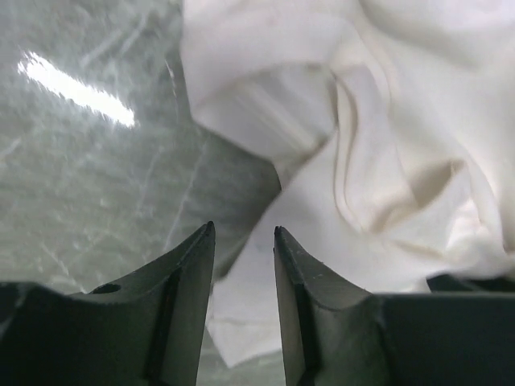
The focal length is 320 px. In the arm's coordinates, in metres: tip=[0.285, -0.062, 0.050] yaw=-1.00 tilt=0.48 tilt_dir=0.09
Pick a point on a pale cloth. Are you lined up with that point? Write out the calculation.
Pale cloth: pixel (376, 102)
Where the gripper would land: (229, 192)
Offset right in the image ≈ 0.078 m
Offset up in the image ≈ 0.052 m
Image right, in the arm's axes = (cos(yaw), sin(yaw)) = (cos(-1.00), sin(-1.00)) = (0.540, -0.841)
Image up, in the arm's axes = (-sin(yaw), cos(yaw)) = (0.841, 0.540)
Move = offset right * image right + offset up * image up = 0.078 * (0.540, -0.841) + 0.052 * (0.841, 0.540) = (0.086, -0.038) m
Target = tip + move = (0.285, -0.062) + (0.086, -0.038) = (0.371, -0.100) m
Distance to move = sqrt(0.086^2 + (-0.038)^2) = 0.094 m
Lined up (within 0.02 m)? 0.094 >= 0.02, so no
